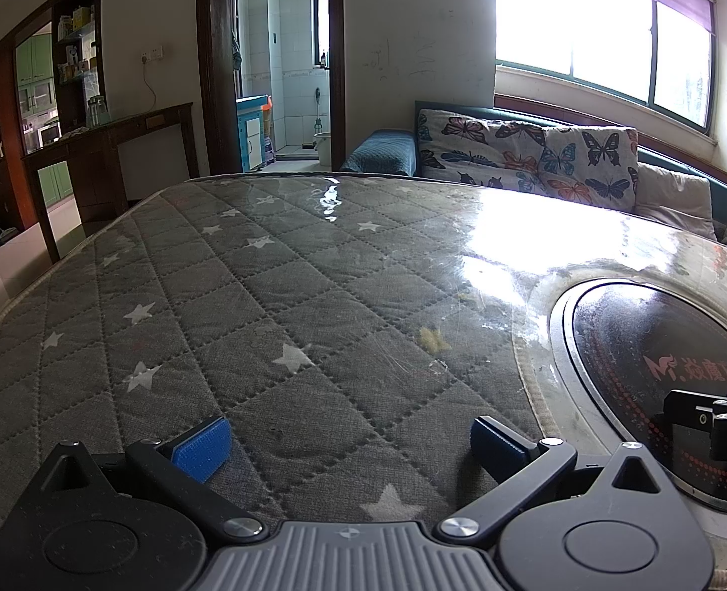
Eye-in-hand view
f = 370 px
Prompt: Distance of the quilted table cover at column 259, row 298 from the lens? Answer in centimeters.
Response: Roughly 24 centimeters from the viewpoint.

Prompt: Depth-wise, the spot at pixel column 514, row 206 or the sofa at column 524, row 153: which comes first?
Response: The spot at pixel column 514, row 206 is nearer.

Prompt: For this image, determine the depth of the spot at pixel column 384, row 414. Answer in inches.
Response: Depth: 6 inches.

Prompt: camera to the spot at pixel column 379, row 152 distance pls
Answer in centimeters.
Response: 120 centimeters.

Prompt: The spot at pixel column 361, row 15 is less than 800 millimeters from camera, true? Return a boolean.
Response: false

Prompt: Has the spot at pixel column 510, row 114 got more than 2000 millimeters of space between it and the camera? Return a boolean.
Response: false

